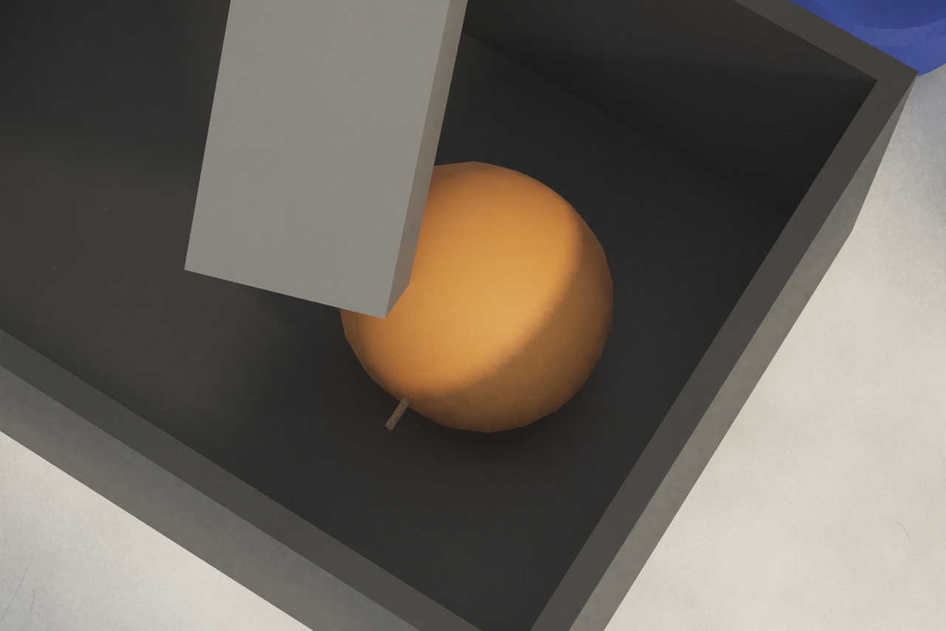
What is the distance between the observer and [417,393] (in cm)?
64.3

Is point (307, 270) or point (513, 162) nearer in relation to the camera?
point (307, 270)

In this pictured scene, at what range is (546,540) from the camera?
68.1cm

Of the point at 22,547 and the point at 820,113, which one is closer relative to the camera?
the point at 820,113

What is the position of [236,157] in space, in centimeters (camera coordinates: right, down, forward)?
(-6.2, -4.2, 58.8)

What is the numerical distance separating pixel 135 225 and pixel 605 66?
0.521 ft

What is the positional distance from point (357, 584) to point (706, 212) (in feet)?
0.700

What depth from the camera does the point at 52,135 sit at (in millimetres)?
727

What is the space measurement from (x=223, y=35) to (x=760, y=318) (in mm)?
241

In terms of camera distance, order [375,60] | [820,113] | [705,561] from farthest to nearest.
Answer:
[705,561] → [820,113] → [375,60]

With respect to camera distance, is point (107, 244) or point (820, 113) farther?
point (107, 244)

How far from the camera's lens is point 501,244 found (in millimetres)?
626

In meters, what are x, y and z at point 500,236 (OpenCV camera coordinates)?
(0.008, -0.022, 0.627)

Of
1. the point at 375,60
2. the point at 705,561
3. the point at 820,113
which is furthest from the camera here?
the point at 705,561

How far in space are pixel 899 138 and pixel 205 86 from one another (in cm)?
22.7

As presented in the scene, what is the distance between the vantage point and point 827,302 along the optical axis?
70.9cm

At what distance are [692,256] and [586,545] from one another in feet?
0.568

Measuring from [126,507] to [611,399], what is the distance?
0.153 m

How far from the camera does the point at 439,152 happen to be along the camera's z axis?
72.3 centimetres

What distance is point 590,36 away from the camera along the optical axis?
683 mm

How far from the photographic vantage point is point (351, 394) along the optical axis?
2.287ft

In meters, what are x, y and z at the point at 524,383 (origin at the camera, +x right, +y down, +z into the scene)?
(0.015, 0.019, 0.634)

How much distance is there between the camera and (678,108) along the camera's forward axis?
0.691 m
